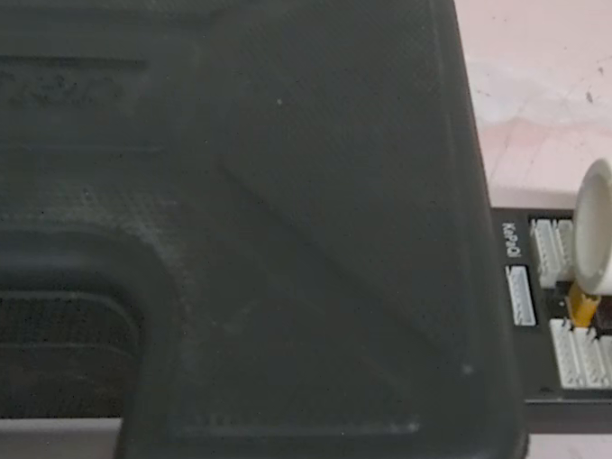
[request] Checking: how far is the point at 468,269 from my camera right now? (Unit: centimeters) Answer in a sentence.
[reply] Looking through the camera, the point at 468,269 is about 11.4 cm away.
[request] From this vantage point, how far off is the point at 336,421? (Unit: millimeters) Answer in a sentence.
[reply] Relative to the camera, the point at 336,421 sits at a depth of 95 mm.
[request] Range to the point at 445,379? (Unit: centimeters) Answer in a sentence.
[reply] Looking through the camera, the point at 445,379 is about 9.8 cm away.
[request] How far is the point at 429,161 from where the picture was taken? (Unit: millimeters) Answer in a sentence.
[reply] The point at 429,161 sits 134 mm from the camera.
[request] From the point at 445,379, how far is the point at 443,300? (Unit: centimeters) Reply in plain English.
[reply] Straight-line distance, the point at 445,379 to the point at 443,300: 1.6 cm.
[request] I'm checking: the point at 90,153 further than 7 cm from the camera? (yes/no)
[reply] yes
